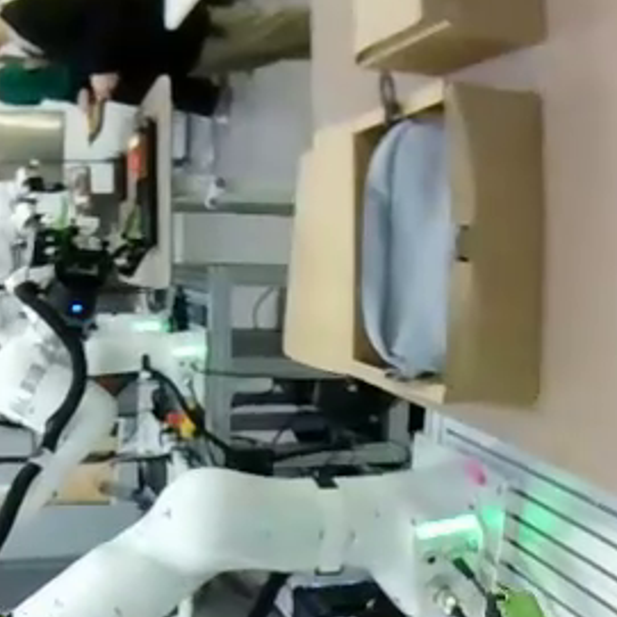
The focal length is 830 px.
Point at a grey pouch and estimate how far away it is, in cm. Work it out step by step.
Pixel: (406, 265)
Edges: (407, 119), (407, 379)
Span in the image = 379 − 119 = 260 px
True span ≈ 20.9 cm
Depth = focal length × true span ÷ span in the image = 830 × 20.9 ÷ 260 = 66.7 cm
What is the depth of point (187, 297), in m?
2.661
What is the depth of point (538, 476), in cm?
84.5
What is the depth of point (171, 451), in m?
2.841
